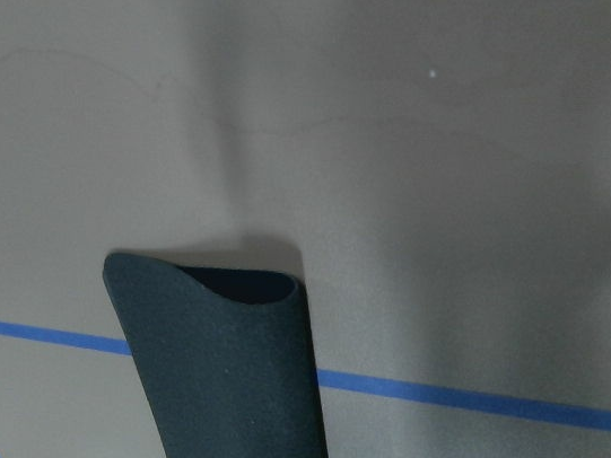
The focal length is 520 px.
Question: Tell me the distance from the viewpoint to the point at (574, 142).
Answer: about 15 cm

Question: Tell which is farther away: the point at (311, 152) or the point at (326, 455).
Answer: the point at (326, 455)

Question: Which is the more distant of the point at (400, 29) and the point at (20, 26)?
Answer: the point at (20, 26)

